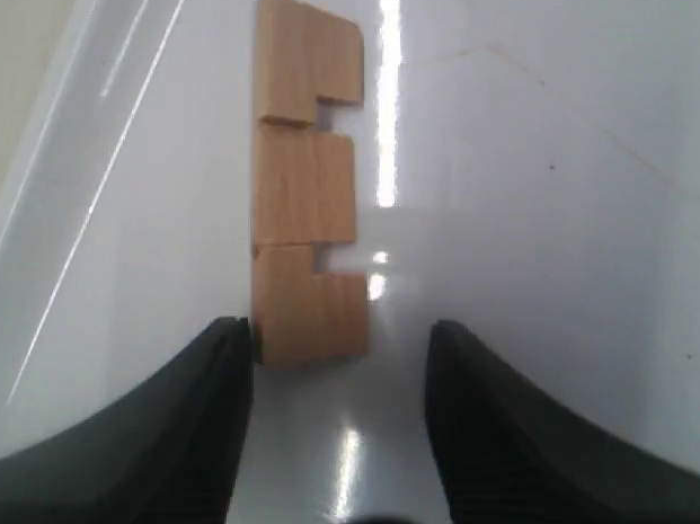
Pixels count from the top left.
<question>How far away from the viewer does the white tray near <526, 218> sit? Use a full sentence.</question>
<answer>The distance between the lens and the white tray near <526, 218> is 4.8 inches.</answer>
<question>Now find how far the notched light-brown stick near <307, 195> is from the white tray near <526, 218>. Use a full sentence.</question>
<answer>The segment joining the white tray near <526, 218> and the notched light-brown stick near <307, 195> has a length of 1.9 inches.</answer>
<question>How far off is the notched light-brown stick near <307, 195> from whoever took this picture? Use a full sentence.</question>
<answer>Judging by eye, the notched light-brown stick near <307, 195> is 5.0 inches from the camera.</answer>
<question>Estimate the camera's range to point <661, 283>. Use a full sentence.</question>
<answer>The scene depth at point <661, 283> is 4.6 inches.</answer>
